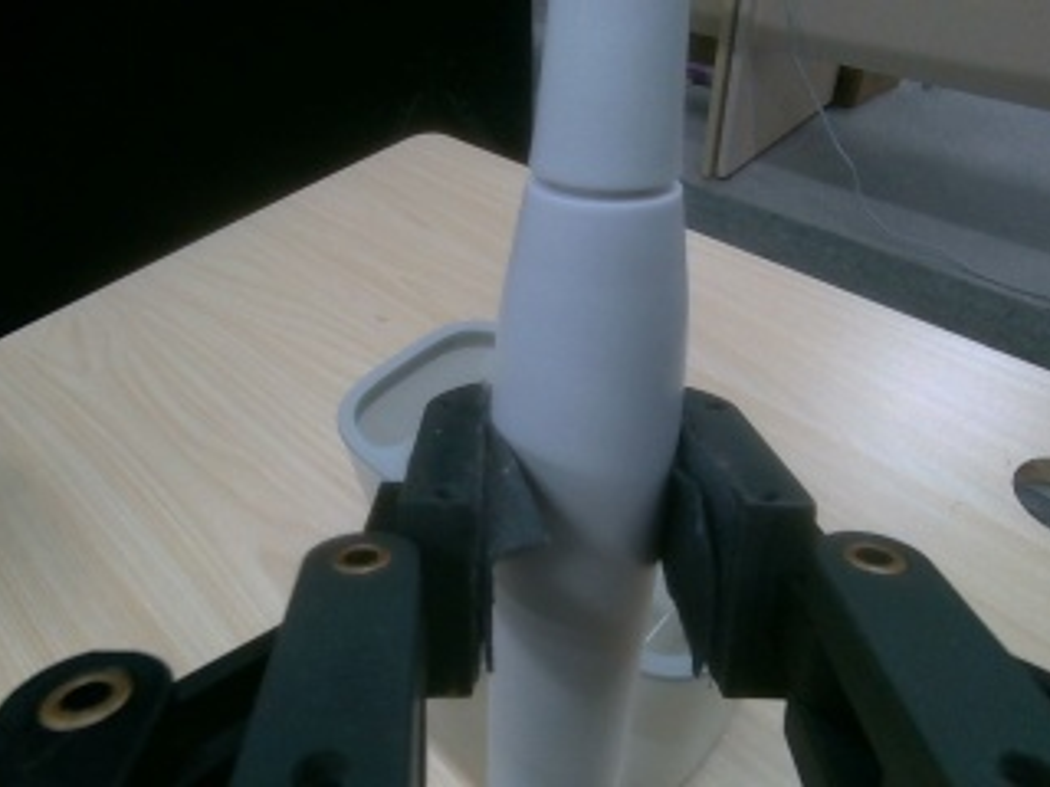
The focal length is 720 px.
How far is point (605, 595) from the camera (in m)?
0.09
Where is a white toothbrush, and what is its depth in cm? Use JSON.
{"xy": [588, 427], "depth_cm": 8.4}
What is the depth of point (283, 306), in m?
0.48
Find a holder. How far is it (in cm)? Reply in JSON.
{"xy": [388, 395], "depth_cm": 25.7}
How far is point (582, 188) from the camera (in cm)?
7.4
